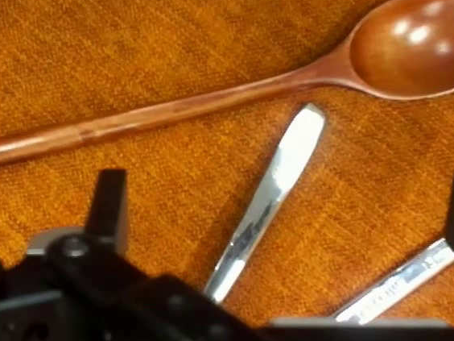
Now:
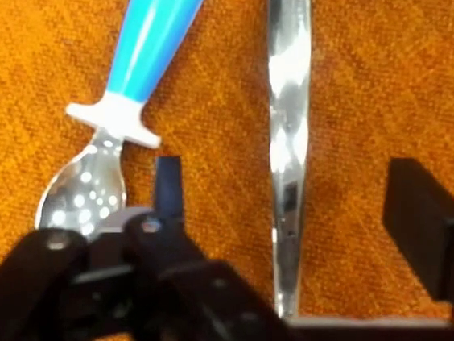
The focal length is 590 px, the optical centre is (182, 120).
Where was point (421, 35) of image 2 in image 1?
[62, 190]
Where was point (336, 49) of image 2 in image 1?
[5, 223]
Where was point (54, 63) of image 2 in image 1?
out of view
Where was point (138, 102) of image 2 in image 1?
out of view
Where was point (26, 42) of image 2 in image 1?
out of view
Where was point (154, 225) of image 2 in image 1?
on the gripper
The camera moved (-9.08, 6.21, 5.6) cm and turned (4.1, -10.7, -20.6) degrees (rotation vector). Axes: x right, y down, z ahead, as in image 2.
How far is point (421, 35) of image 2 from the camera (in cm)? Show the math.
Same point in image 1: (62, 190)
Lens distortion: small
With the camera's turn undone = (62, 190) rotated by (-4.1, 10.7, 20.6) degrees = (147, 203)
Shift in x = 147 - 421 = -274 px
Pixels from centre = 147 - 182 = -35 px
Depth = (focal length * move right - pixels from centre * move ahead) / shift = (590 * (-9.08) - (-35) * 5.6) / (-274) = (-5357.2 - (-196)) / (-274) = -5161.2 / (-274) = 18.8 cm
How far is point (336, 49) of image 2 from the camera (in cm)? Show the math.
Same point in image 1: (5, 223)
Lens distortion: small
With the camera's turn undone = (5, 223) rotated by (-4.1, 10.7, 20.6) degrees = (85, 213)
Shift in x = 85 - 336 = -251 px
Pixels from centre = 85 - 182 = -97 px
Depth = (focal length * move right - pixels from centre * move ahead) / shift = (590 * (-9.08) - (-97) * 5.6) / (-251) = (-5357.2 - (-543.2)) / (-251) = -4814 / (-251) = 19.2 cm
